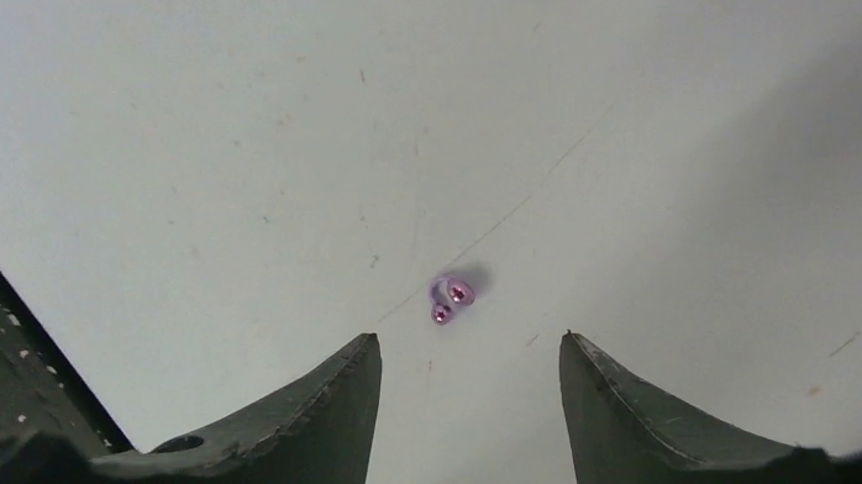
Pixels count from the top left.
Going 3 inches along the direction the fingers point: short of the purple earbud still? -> Yes
